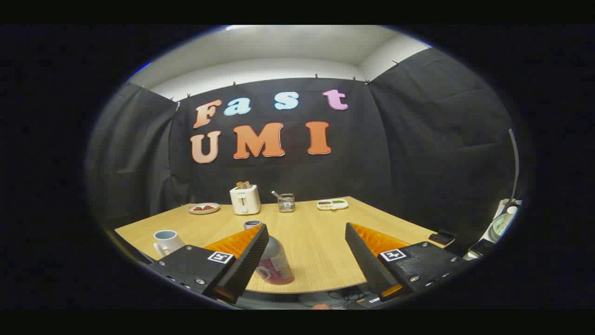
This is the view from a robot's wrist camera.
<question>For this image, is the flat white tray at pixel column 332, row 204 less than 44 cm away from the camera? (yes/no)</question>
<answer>No</answer>
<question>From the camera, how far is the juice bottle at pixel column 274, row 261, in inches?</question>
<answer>Roughly 7.2 in</answer>
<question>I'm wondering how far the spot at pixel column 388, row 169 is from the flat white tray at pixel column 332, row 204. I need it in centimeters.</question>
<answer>Roughly 58.5 cm</answer>
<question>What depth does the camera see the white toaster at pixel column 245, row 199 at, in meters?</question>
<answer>Roughly 0.704 m</answer>
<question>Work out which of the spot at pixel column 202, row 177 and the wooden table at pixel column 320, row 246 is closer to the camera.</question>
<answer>The wooden table at pixel column 320, row 246</answer>
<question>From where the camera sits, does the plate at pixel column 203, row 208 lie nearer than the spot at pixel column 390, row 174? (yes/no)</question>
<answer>Yes</answer>
